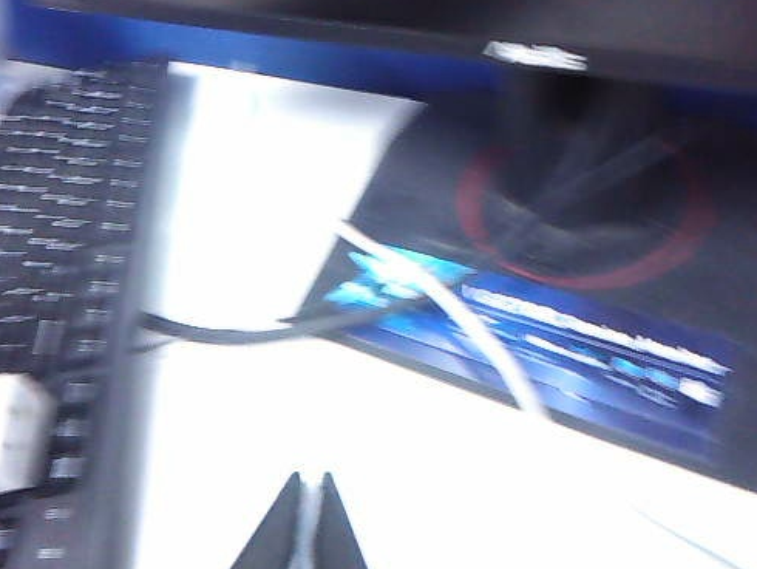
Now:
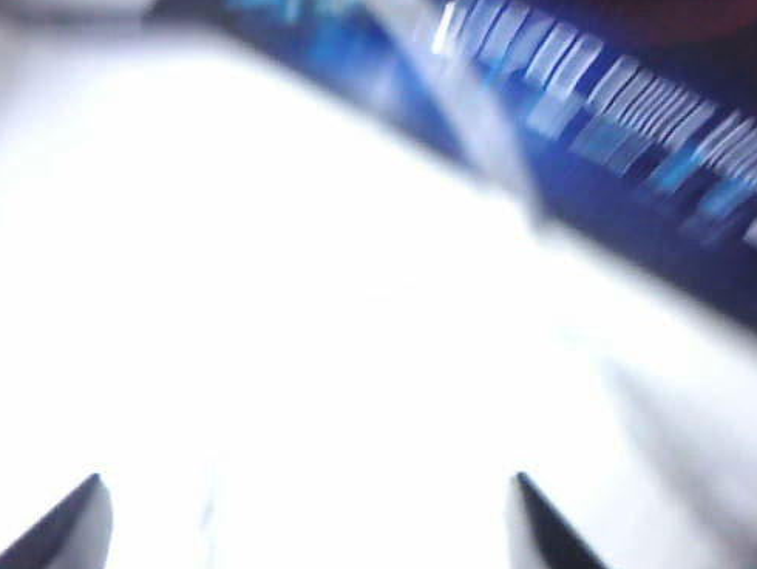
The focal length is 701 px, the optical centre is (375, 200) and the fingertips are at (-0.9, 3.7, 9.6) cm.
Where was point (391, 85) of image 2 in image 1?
[436, 352]
